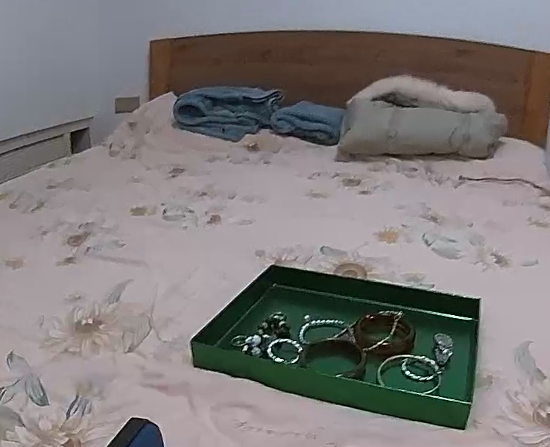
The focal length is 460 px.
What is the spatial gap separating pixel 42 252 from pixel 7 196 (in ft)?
1.910

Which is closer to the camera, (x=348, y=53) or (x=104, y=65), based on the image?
(x=348, y=53)

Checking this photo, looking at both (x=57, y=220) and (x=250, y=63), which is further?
(x=250, y=63)

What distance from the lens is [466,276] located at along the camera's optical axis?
692 millimetres

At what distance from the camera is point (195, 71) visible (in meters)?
2.120

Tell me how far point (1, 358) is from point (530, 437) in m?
0.605

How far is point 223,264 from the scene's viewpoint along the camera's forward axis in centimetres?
74.1

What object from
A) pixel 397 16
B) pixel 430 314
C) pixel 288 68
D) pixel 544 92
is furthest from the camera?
pixel 288 68

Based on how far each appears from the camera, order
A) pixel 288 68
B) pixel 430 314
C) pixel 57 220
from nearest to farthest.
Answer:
pixel 430 314 < pixel 57 220 < pixel 288 68

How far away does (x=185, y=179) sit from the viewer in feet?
4.325

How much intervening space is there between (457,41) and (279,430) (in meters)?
1.786

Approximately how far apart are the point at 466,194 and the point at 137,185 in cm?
92.1

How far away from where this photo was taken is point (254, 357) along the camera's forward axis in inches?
17.86

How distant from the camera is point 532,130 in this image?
1678mm

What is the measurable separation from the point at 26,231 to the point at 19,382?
598mm

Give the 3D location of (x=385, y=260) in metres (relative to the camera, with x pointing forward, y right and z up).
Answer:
(0.749, 0.184, -0.061)

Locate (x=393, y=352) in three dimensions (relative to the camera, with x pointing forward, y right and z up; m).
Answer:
(0.495, 0.133, -0.146)

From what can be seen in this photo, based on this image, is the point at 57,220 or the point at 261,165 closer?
the point at 57,220

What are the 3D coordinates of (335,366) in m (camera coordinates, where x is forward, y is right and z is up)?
(0.480, 0.064, -0.155)

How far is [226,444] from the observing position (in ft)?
1.228

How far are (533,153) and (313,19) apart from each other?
1.097 metres

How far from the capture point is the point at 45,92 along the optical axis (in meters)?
2.097

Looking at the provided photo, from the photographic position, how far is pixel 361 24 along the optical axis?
1.844 m
